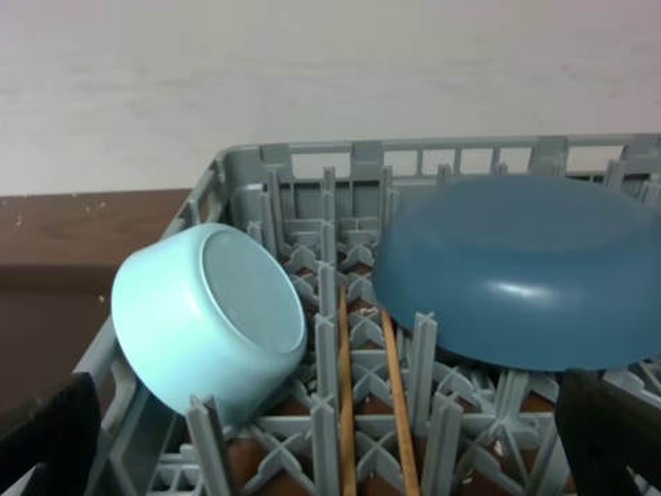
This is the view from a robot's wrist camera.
Can you work out the 3D position of the light-blue cup relative to the camera? Please use x right, y down, z forward and give the numbers in centimeters. Answer: (-5.8, 3.7, 21.6)
